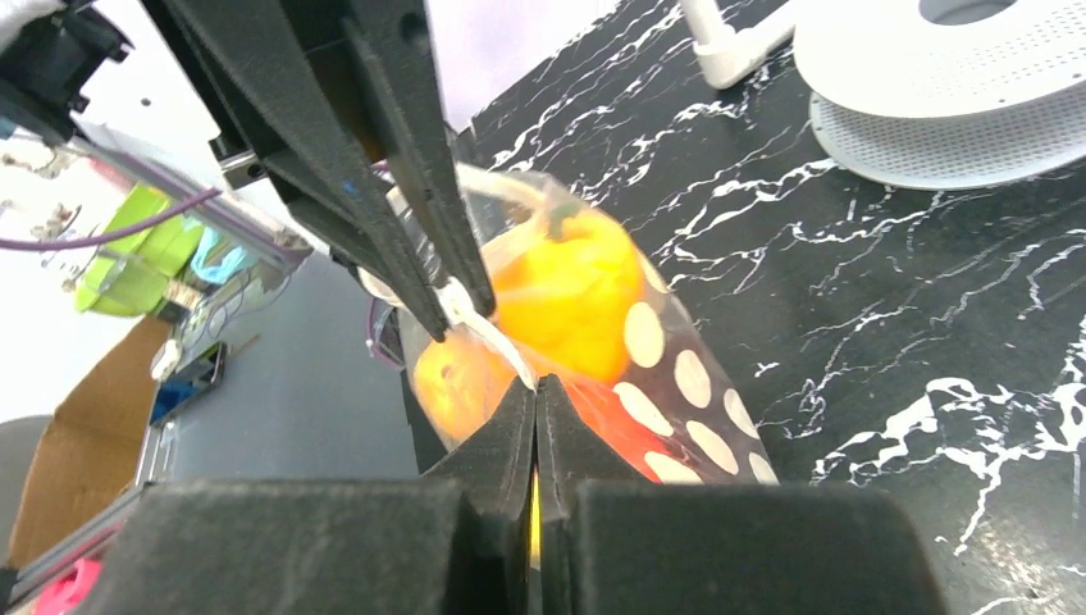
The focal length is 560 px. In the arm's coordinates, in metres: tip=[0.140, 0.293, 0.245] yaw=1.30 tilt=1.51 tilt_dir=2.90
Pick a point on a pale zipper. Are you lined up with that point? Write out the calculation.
Pale zipper: pixel (487, 336)
Spot straight below the gripper: (748, 553)
Gap right in the image: about -0.012 m
Gap up in the image: about 0.016 m
Image right, in the arm's axes = (cos(yaw), sin(yaw)) = (cos(1.30), sin(1.30)) = (0.267, 0.964)
Image up, in the arm's axes = (-sin(yaw), cos(yaw)) = (-0.964, 0.267)
Move = gap right * image right + gap up * image up = -0.012 * (0.267, 0.964) + 0.016 * (-0.964, 0.267) = (-0.019, -0.007) m
Target = tip + move = (0.140, 0.293) + (-0.019, -0.007) = (0.121, 0.286) m
Length of the move = sqrt((-0.019)^2 + (-0.007)^2) = 0.02025 m
Lined up (within 0.02 m)? 0.02025 >= 0.02, so no
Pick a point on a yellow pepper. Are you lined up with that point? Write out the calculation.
Yellow pepper: pixel (576, 295)
Spot straight below the gripper: (748, 553)
Gap right in the image: about -0.004 m
Gap up in the image: about 0.057 m
Image right, in the arm's axes = (cos(yaw), sin(yaw)) = (cos(1.30), sin(1.30)) = (0.267, 0.964)
Image up, in the arm's axes = (-sin(yaw), cos(yaw)) = (-0.964, 0.267)
Move = gap right * image right + gap up * image up = -0.004 * (0.267, 0.964) + 0.057 * (-0.964, 0.267) = (-0.056, 0.011) m
Target = tip + move = (0.140, 0.293) + (-0.056, 0.011) = (0.084, 0.304) m
Length of the move = sqrt((-0.056)^2 + 0.011^2) = 0.057 m
Lined up (within 0.02 m)? 0.057 >= 0.02, so no
